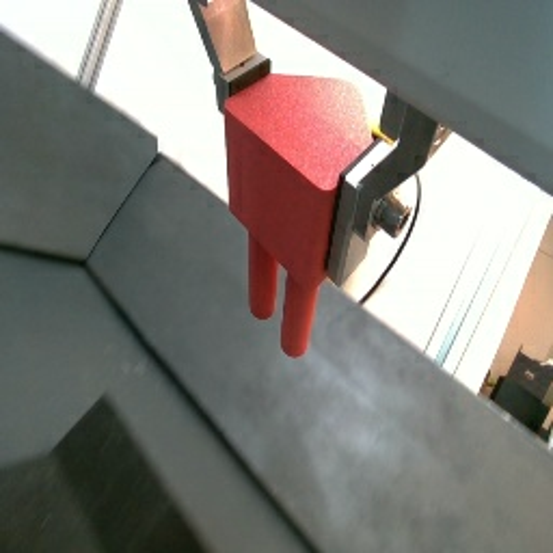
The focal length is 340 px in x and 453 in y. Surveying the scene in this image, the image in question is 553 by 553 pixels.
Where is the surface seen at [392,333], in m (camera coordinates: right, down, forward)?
(0.141, 0.048, 0.391)

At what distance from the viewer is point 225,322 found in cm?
39.7

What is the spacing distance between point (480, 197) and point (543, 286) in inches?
192.96

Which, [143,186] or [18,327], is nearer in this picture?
[18,327]

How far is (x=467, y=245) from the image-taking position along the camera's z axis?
45.1 cm

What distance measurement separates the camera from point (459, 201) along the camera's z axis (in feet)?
1.51

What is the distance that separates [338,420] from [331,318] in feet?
0.32

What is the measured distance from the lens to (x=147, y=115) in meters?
0.75

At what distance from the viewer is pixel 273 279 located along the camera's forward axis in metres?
0.19

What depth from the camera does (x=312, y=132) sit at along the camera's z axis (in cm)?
12.3

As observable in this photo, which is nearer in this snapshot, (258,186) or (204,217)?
(258,186)

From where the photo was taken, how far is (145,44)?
2.578 feet

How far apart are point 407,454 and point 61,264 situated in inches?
17.14

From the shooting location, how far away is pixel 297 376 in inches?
14.10

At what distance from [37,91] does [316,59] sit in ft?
1.39

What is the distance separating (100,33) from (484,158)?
886 millimetres

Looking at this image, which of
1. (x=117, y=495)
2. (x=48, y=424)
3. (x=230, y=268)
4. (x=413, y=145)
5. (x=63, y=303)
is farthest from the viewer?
(x=230, y=268)

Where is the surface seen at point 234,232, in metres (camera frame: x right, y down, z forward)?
(-0.051, -0.050, 0.484)

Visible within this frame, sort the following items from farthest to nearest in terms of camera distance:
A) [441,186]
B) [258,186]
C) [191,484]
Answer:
[441,186]
[191,484]
[258,186]

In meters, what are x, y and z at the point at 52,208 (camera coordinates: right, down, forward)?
(-0.276, -0.067, 0.427)

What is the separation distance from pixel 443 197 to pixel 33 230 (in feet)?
1.75

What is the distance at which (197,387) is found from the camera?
1.154ft

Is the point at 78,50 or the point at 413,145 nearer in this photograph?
the point at 413,145
